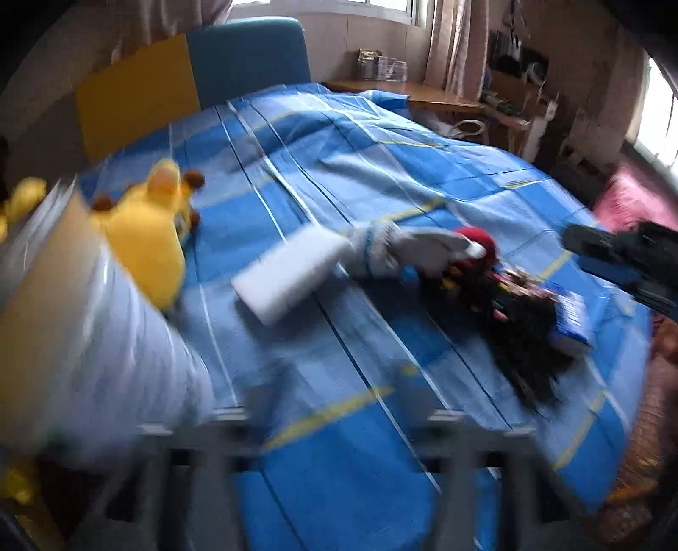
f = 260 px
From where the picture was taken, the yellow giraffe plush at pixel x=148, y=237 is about 15 centimetres away.
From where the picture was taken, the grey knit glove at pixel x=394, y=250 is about 21 centimetres away.
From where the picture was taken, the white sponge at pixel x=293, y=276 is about 21 centimetres away.
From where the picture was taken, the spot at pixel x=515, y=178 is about 39 centimetres away.
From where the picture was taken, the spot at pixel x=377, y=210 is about 30 centimetres away.
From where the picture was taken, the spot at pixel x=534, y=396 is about 16 centimetres away.
